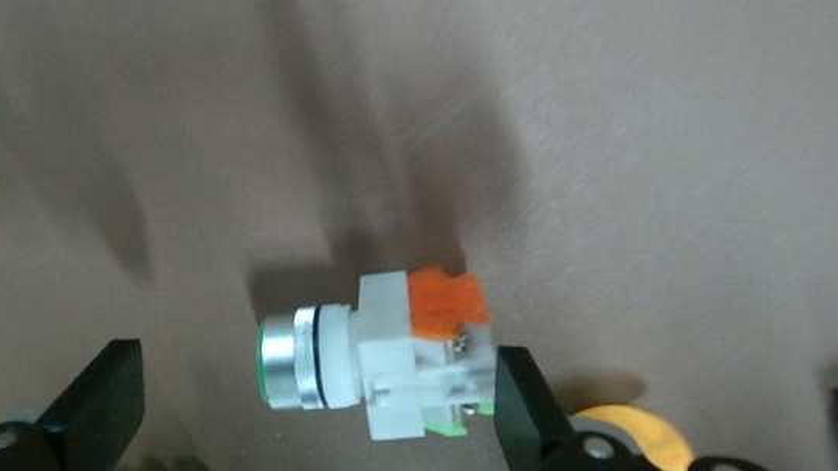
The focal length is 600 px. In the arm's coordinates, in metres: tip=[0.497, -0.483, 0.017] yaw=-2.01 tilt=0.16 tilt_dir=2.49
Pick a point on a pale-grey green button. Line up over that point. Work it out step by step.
Pale-grey green button: pixel (375, 354)
Going straight down, the gripper lands at: (320, 382)
Offset right in the image ≈ 0.015 m
Offset up in the image ≈ 0.017 m
Image right, in the arm's axes = (cos(yaw), sin(yaw)) = (cos(-2.01), sin(-2.01)) = (-0.425, -0.905)
Image up, in the arm's axes = (-sin(yaw), cos(yaw)) = (0.905, -0.425)
Move = offset right * image right + offset up * image up = 0.015 * (-0.425, -0.905) + 0.017 * (0.905, -0.425) = (0.009, -0.021) m
Target = tip + move = (0.497, -0.483) + (0.009, -0.021) = (0.506, -0.504) m
Length of the move = sqrt(0.009^2 + (-0.021)^2) = 0.023 m
Already lined up (within 0.02 m)? 0.023 >= 0.02, so no
